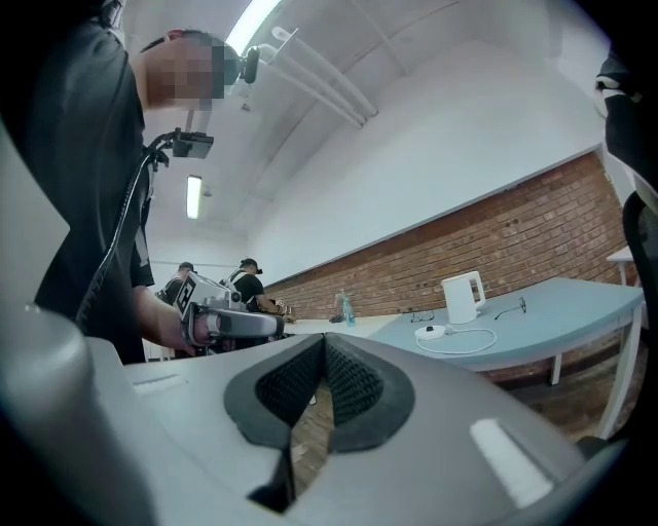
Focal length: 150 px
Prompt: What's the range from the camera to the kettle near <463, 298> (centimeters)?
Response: about 58.5 centimeters

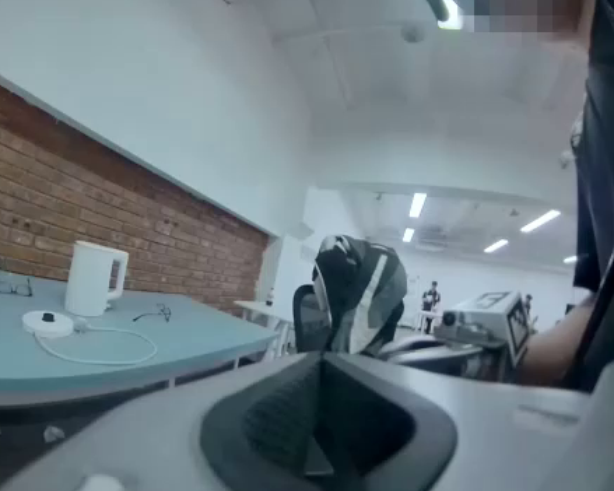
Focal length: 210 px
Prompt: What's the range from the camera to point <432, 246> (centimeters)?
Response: about 511.9 centimeters

